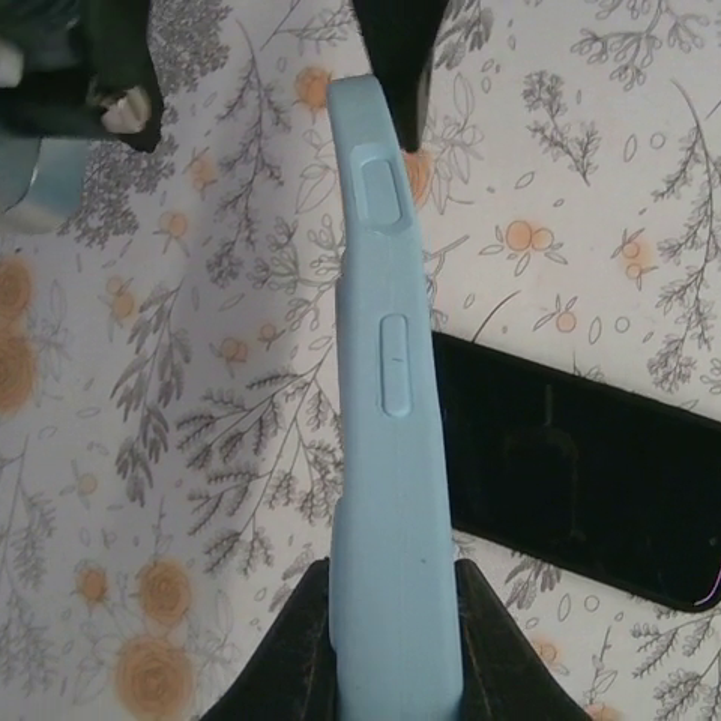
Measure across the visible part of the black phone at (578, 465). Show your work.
Physical span ≈ 7.6 cm
Endpoints: (547, 562), (606, 384)
Span in the image = √((606 − 547)² + (562 − 384)²) = 188 px
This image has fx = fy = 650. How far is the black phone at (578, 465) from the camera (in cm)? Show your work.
Depth = focal length × physical span ÷ span in the image = 650 × 7.6 ÷ 188 = 26.3 cm
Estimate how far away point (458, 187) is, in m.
0.287
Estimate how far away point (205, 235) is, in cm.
31.0
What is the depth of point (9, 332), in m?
0.329
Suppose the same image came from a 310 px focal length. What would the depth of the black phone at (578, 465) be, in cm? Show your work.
Depth = focal length × physical span ÷ span in the image = 310 × 7.6 ÷ 188 = 12.5 cm
